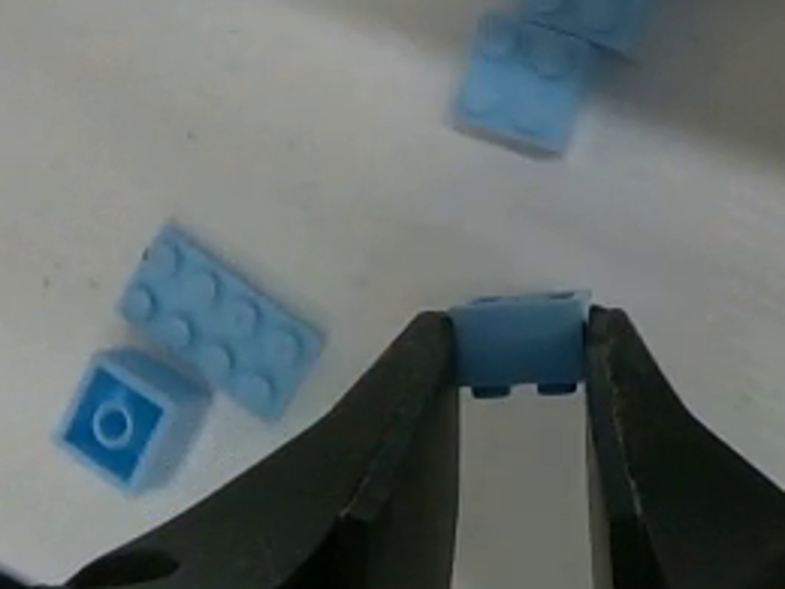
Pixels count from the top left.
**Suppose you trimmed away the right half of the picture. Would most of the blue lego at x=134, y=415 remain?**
yes

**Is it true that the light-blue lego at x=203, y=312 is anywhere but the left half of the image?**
no

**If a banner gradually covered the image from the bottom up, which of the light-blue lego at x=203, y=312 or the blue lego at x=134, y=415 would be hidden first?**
the blue lego

